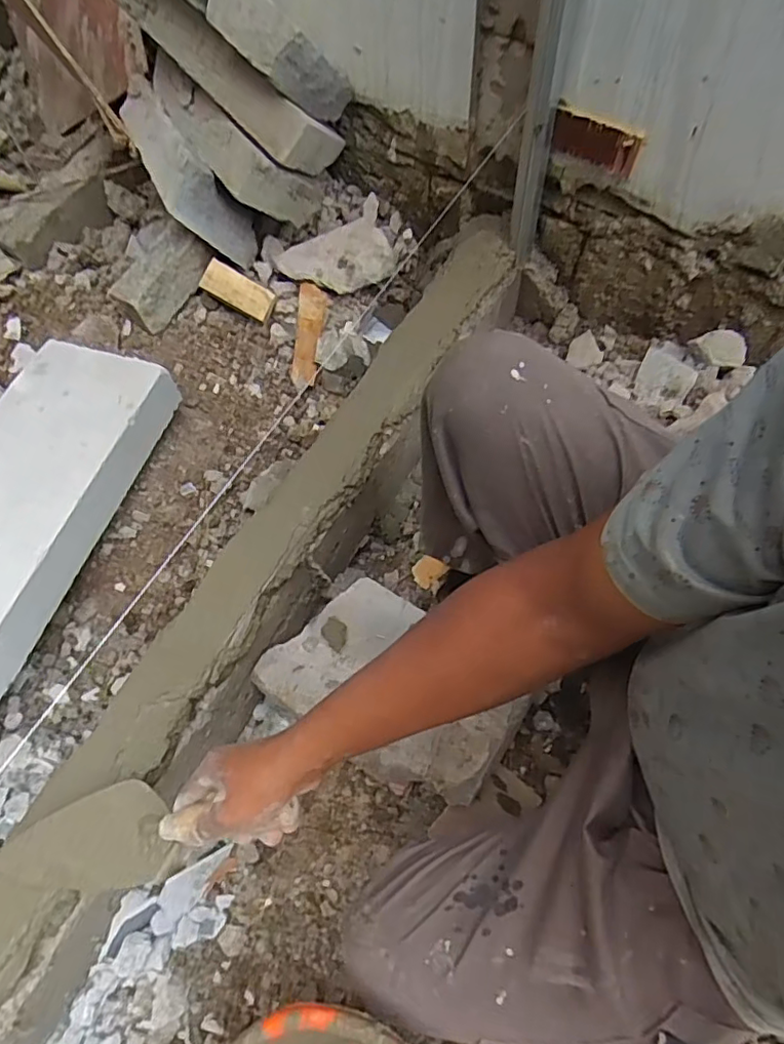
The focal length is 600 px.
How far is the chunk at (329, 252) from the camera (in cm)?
105.4
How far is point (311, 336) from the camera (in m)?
1.028
